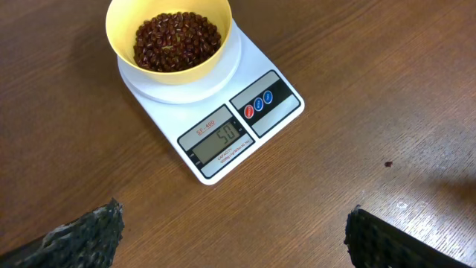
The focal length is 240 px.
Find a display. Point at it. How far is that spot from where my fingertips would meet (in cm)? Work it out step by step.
Where the fingertips would meet: at (235, 220), depth ≈ 9.5 cm
Display: at (220, 140), depth ≈ 26.8 cm
Ahead = object depth - fingertip depth = 26.8 - 9.5 = 17.3 cm
Right of the fingertips ≈ -1.9 cm
Down from the fingertips ≈ -2.7 cm
Distance = √(ahead² + right² + down²) = √(17.3² + (-1.9)² + (-2.7)²) = 17.6 cm
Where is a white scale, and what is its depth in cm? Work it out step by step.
Pixel: (219, 115)
Opposite edges: (158, 127), (257, 48)
Span in pixels = √((257 - 158)² + (127 - 48)²) = 127 px
Actual span ≈ 15.1 cm
Depth = focal length × actual span / span in pixels = 240 × 15.1 / 127 = 28.5 cm
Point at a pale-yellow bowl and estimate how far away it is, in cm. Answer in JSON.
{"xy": [128, 11], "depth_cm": 24.8}
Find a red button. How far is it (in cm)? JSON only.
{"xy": [248, 109], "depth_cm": 27.8}
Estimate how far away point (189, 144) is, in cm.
26.2
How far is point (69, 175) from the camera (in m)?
0.267
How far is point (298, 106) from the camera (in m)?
0.286
